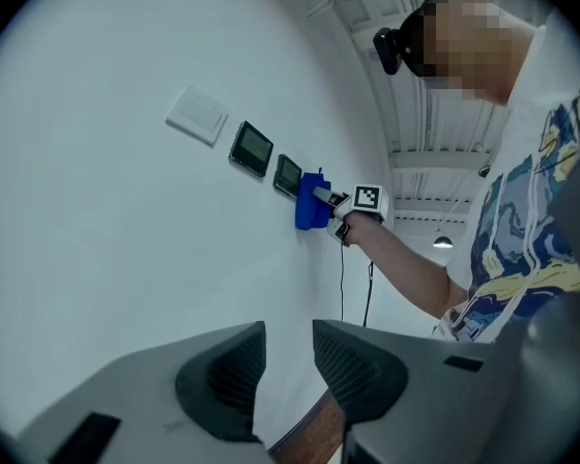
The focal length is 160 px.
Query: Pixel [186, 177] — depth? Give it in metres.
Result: About 0.212 metres
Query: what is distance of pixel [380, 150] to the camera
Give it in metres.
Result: About 1.432 metres
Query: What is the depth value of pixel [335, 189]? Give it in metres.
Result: About 0.598 metres
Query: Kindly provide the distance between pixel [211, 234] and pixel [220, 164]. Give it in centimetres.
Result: About 12.5 centimetres
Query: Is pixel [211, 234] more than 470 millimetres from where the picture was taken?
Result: No
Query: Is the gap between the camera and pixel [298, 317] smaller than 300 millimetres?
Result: No
